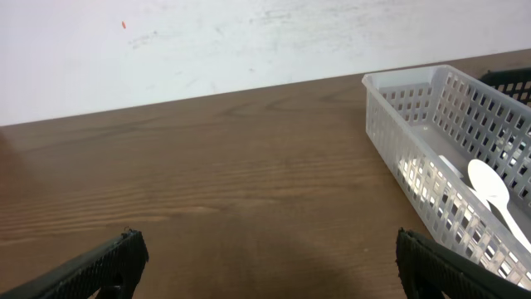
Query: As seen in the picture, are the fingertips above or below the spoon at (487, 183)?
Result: below
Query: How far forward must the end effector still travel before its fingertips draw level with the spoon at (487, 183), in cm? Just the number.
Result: 17.7
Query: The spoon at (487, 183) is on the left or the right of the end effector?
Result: right
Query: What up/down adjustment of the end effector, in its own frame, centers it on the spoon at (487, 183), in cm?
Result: down by 8.9
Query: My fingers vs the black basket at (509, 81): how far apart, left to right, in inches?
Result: right by 12.6
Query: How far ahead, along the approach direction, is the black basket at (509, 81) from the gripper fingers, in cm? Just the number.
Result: 28.7
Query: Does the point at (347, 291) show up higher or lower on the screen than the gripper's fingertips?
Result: lower
